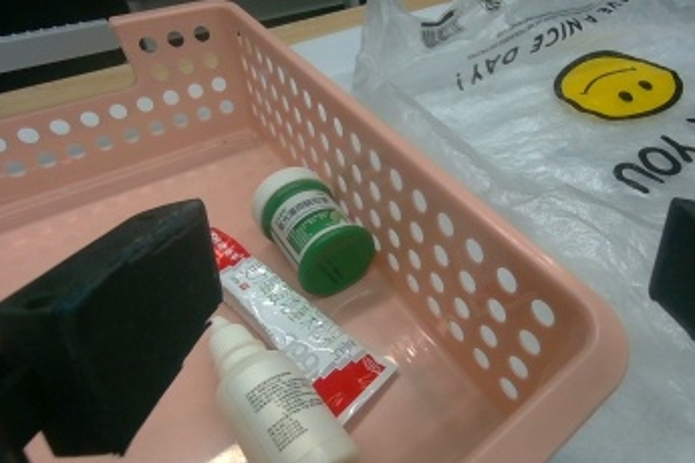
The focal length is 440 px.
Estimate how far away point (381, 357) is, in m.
0.187
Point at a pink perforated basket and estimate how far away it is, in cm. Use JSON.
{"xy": [500, 337], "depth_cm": 15.2}
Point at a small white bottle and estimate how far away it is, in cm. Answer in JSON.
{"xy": [299, 447], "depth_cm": 13.8}
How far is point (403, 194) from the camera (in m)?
0.168
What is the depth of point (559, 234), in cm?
24.4
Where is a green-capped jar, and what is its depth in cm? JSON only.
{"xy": [325, 244], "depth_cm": 19.0}
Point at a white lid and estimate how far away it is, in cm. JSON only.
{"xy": [295, 174], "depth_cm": 21.4}
